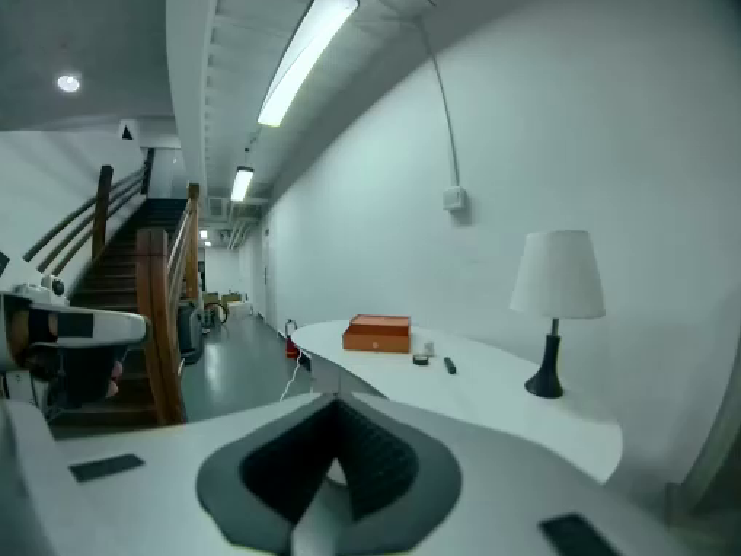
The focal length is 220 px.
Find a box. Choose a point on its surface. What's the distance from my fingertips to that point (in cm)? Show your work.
Where the fingertips would meet: at (326, 385), depth ≈ 10.7 cm
Box: at (382, 338), depth ≈ 74.2 cm
Ahead = object depth - fingertip depth = 74.2 - 10.7 = 63.5 cm
Right of the fingertips ≈ 15.3 cm
Down from the fingertips ≈ 14.1 cm
Distance = √(ahead² + right² + down²) = √(63.5² + 15.3² + 14.1²) = 66.8 cm
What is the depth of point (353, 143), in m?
1.517
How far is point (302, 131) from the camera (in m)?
2.236
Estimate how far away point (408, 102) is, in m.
1.025
